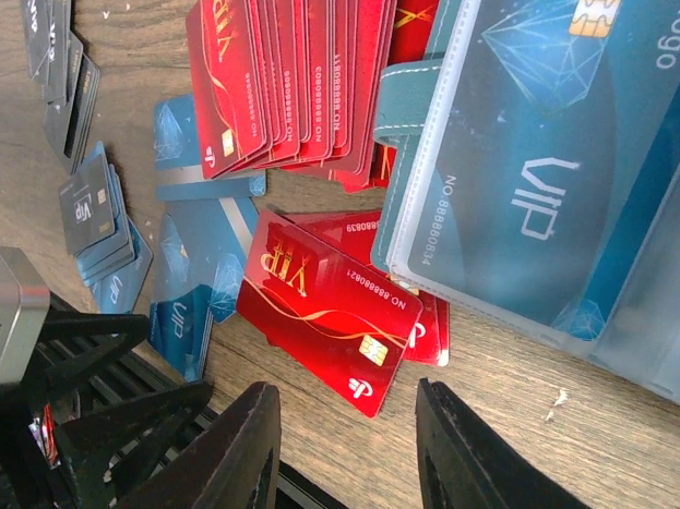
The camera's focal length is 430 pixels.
Estimate how far pixel x=175, y=36 lies from pixel x=585, y=223 in the physical scene. Report lengths in cm. Round it. Write numbers in words. twenty-two centimetres
How far is it from pixel x=469, y=263 over to pixel x=460, y=131 (cm)? Round it. Write numbers in words. four centimetres
Tell me the distance between the camera and pixel x=469, y=263. Report lengths in cm. Round it. Write numbers in words. twelve centimetres
Range to pixel x=76, y=177 (cm)? Round it. Write numbers in words. thirty-one centimetres
So how far away from us is pixel x=460, y=131 in this picture (cm)? Round it. Write numbers in words. twelve centimetres
Which is the more faraway one, pixel x=585, y=223 or pixel x=20, y=70? pixel x=20, y=70
For this image, determine the depth of pixel x=240, y=95. Report lengths in cm. Round it. Write numbers in words. eighteen centimetres
need distance pixel x=76, y=177 to pixel x=240, y=95
Report lengths in cm. Round it. Write numbers in words. nineteen centimetres
